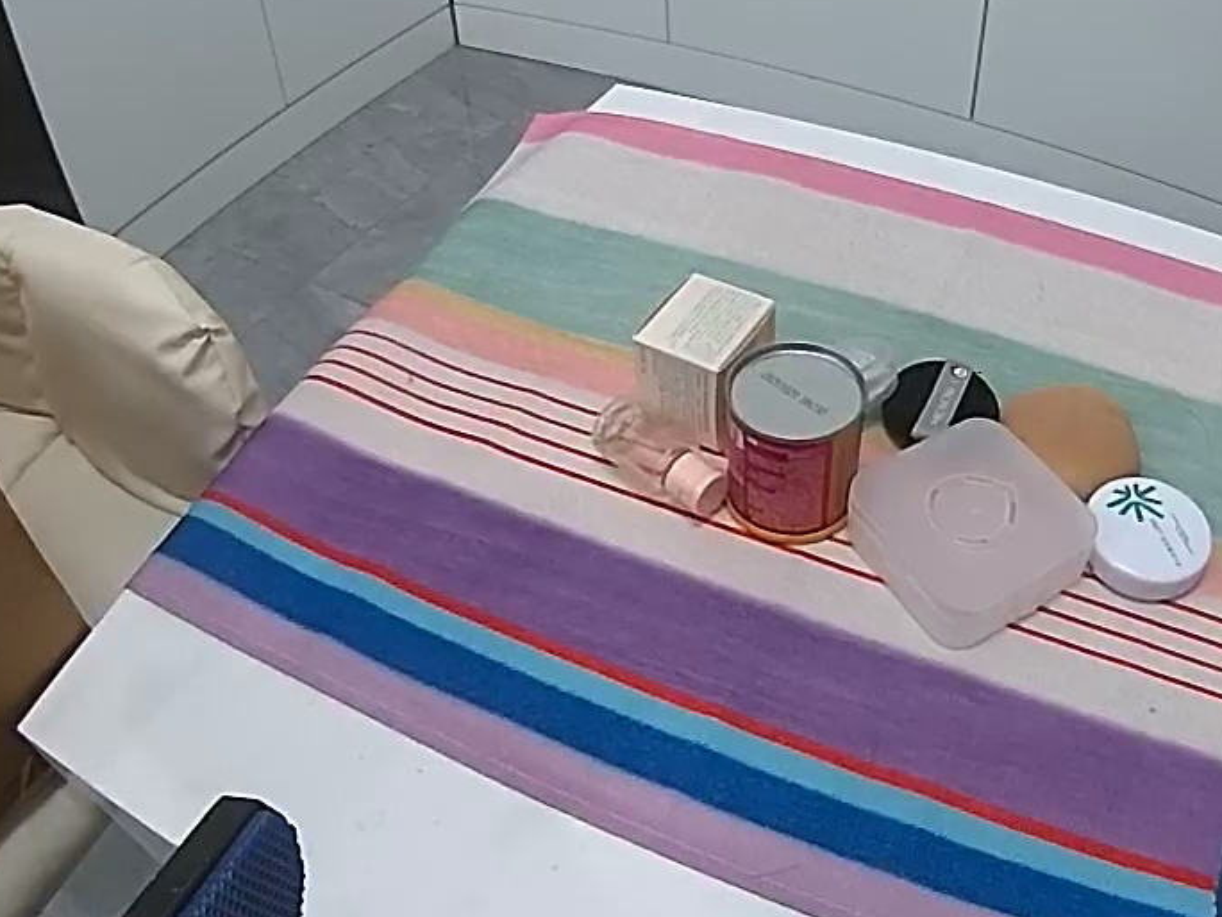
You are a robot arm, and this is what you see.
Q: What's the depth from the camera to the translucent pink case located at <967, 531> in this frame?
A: 427 millimetres.
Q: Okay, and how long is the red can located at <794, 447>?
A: 79 millimetres.
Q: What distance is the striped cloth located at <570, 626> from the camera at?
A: 424 millimetres.
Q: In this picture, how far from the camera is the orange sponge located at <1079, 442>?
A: 473 millimetres.
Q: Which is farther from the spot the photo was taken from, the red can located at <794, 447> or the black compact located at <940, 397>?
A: The black compact.
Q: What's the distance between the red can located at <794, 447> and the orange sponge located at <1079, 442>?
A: 143 millimetres.
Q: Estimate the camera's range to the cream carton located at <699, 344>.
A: 455 millimetres.
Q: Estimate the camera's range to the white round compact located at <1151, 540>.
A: 433 millimetres.
